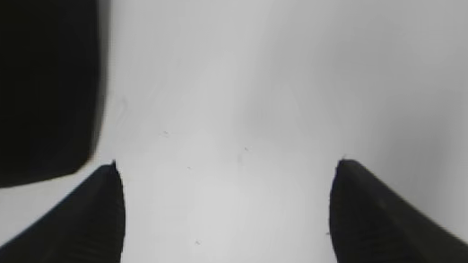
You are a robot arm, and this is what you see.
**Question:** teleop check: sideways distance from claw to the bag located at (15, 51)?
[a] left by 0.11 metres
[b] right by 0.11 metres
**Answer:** [a]

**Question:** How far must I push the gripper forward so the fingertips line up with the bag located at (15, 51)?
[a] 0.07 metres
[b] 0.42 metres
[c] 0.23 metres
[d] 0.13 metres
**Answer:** [d]

